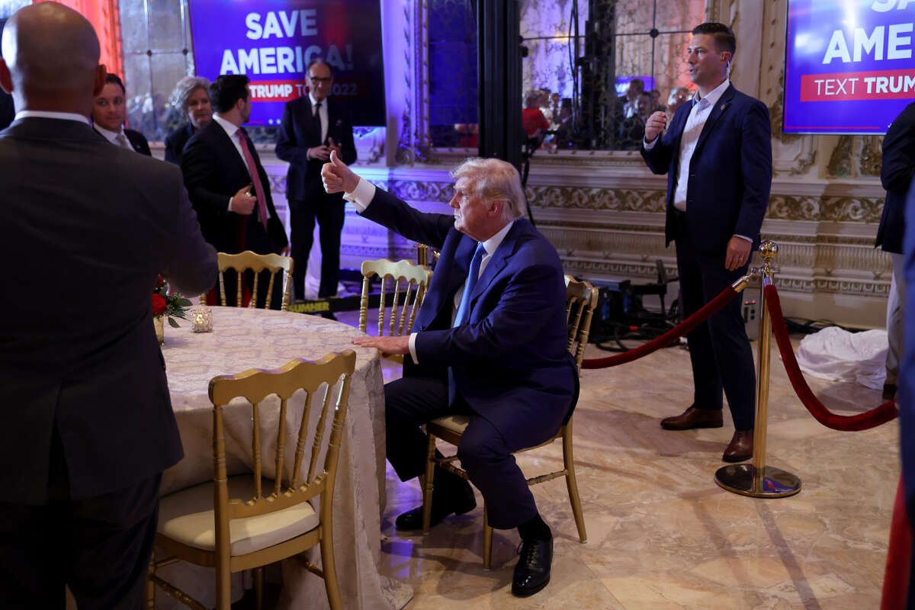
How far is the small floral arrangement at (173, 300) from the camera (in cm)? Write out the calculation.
Opposite edges: (152, 290), (186, 319)
Real size ≈ 12.7 cm
Apparent size = √((186 − 152)² + (319 − 290)²) = 45 px
Focal length ≈ 880 px
Depth = focal length × real size / apparent size = 880 × 12.7 / 45 = 248.4 cm
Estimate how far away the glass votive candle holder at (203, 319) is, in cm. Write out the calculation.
Opposite edges: (201, 305), (201, 332)
Real size ≈ 8.7 cm
Apparent size = 332 − 305 = 27 px
Depth = focal length × real size / apparent size = 880 × 8.7 / 27 = 283.6 cm
